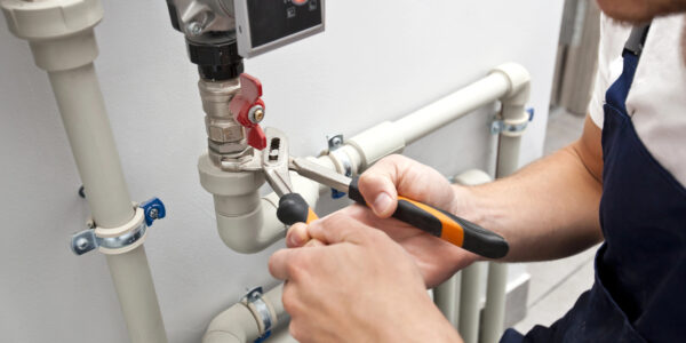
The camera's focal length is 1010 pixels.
The camera sees the wall-mounted clamp @ (x=119, y=233) at a depth of 95.9 centimetres.
The camera sees the vertical pipe @ (x=93, y=144) at a depth of 90.8 centimetres.
The camera sees the horizontal pipe @ (x=452, y=106) at a depth of 125.5 centimetres.
The camera sees the adjustable wrench @ (x=414, y=213) at a depth of 93.1 centimetres.
